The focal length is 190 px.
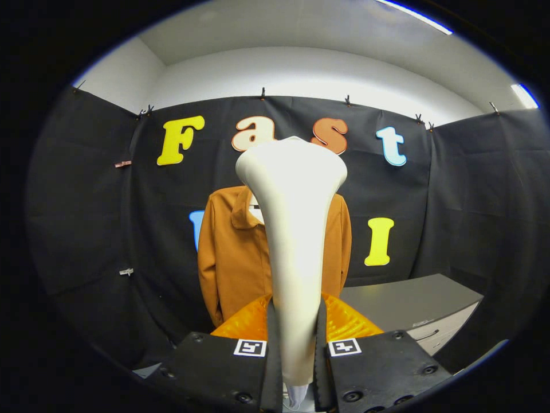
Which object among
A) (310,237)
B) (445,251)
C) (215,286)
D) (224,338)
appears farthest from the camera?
(445,251)

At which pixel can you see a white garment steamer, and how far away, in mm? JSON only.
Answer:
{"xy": [294, 229], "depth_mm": 107}

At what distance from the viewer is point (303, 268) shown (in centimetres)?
10.4

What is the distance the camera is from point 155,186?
866mm

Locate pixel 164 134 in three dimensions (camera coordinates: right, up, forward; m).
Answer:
(-0.661, 0.480, 0.878)

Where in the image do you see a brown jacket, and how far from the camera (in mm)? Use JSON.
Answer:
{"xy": [231, 253], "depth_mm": 478}

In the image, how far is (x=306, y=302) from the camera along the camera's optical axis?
10.1cm

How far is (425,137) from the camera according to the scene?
86.8 centimetres

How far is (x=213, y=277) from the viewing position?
0.474 meters

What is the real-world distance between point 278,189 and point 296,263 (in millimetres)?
51

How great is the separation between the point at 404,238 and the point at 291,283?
1073mm

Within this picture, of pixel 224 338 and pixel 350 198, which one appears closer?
pixel 224 338

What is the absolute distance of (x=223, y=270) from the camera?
1.555 feet

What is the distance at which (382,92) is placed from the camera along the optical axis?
89.6cm

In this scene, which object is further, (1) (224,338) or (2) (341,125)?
(2) (341,125)

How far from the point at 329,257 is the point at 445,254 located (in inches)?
35.68

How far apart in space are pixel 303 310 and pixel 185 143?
1.036m

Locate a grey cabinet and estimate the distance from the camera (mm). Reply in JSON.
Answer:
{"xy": [415, 301], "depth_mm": 387}

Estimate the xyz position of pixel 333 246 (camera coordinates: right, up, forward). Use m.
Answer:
(0.152, -0.121, 0.470)

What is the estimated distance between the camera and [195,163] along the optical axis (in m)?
0.875
